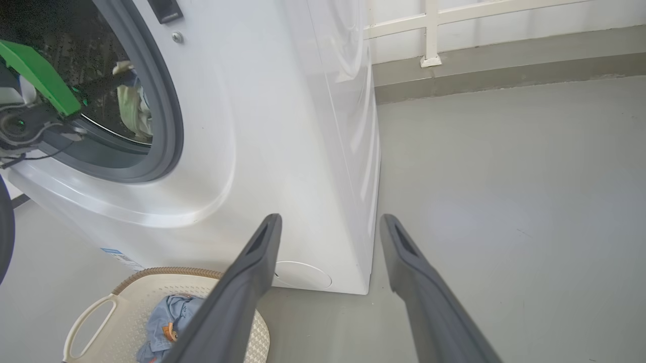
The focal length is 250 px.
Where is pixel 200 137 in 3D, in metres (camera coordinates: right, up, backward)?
(-0.123, 0.043, -0.249)

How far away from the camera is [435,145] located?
0.641 m

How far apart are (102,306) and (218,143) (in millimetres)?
374

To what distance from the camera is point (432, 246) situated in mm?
444

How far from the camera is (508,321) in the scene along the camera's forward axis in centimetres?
33.0

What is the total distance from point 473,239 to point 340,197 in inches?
12.71

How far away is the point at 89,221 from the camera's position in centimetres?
41.1

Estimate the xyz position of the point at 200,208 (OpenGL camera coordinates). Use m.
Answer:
(-0.164, -0.038, -0.332)

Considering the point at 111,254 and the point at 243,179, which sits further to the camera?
the point at 111,254

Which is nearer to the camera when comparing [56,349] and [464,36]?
[56,349]

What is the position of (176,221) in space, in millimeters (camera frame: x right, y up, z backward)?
(-212, -60, -357)

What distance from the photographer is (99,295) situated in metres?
0.554

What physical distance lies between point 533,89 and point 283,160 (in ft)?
2.801

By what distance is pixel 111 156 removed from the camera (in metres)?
0.340

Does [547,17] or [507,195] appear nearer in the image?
[507,195]

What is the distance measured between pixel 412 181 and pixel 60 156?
62.1cm

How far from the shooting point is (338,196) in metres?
0.242

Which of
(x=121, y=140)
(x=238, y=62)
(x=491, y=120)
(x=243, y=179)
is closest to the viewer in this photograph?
(x=238, y=62)

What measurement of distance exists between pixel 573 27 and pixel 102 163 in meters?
1.300

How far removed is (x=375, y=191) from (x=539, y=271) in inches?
11.39

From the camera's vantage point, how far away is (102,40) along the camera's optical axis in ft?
1.425

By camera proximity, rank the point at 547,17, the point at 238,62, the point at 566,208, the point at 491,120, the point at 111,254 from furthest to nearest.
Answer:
the point at 547,17 → the point at 491,120 → the point at 111,254 → the point at 566,208 → the point at 238,62

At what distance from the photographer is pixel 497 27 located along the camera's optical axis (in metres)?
0.815
